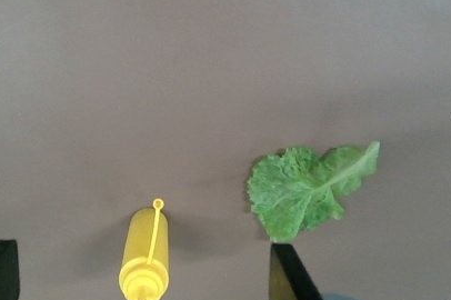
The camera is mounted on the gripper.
(1) Determine if the end effector, advanced 50 centimeters along its pointing direction, would still be short of the lettuce leaf.
Solution: nope
(2) Relative to the TCP, is the lettuce leaf off to the right?
Solution: yep
